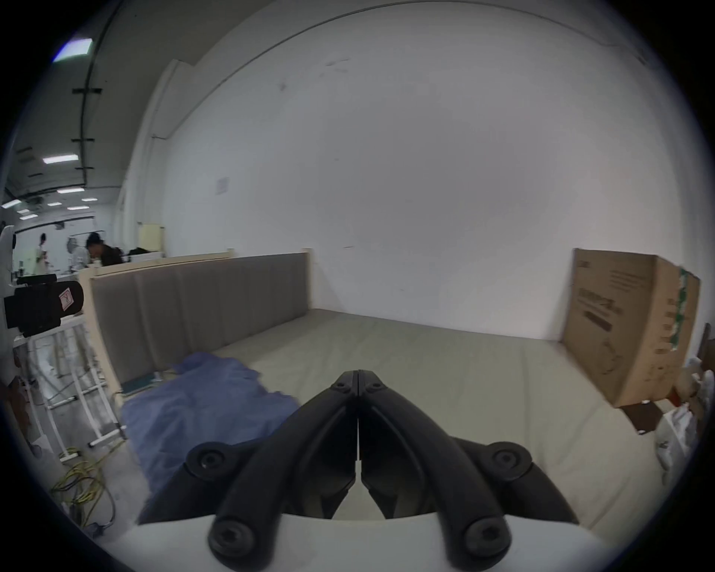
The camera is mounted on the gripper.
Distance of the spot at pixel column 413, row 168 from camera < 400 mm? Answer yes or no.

No

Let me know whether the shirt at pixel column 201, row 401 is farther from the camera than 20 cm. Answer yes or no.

Yes

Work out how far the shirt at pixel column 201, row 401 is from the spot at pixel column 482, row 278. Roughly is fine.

121 cm

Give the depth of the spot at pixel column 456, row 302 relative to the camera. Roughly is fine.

100 cm

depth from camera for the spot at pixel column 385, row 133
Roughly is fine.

98 cm

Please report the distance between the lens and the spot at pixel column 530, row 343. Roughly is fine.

78 cm

